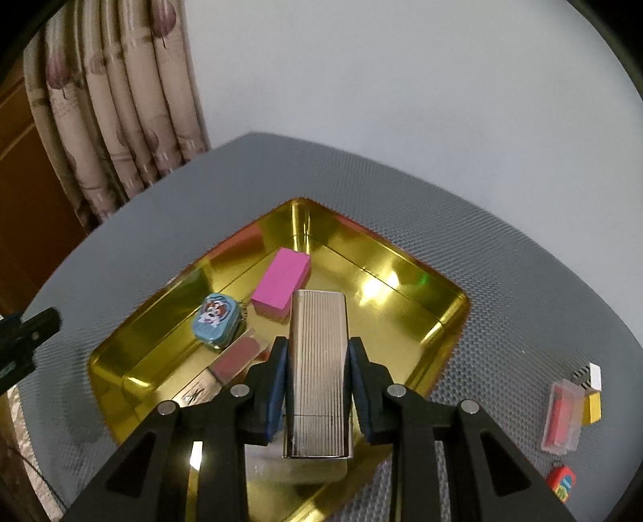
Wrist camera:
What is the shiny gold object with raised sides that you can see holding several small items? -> Tray
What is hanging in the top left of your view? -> Curtain
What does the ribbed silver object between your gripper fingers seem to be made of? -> It seems to be made of metal.
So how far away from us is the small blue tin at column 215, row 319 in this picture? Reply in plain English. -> From the look of it, the small blue tin at column 215, row 319 is 7.5 inches from the camera.
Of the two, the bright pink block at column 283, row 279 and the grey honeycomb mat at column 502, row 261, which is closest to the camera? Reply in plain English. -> Comparing the bright pink block at column 283, row 279 and the grey honeycomb mat at column 502, row 261, the smaller distance from the camera belongs to the bright pink block.
